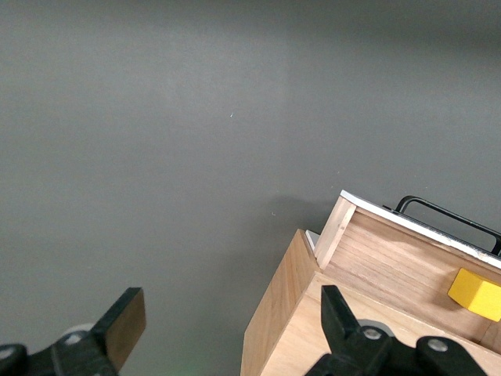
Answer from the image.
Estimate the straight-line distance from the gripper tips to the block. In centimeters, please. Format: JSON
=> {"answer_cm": 43.1}
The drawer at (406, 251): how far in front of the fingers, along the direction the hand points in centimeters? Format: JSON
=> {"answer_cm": 30.2}
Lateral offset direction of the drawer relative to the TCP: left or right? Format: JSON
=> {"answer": "right"}
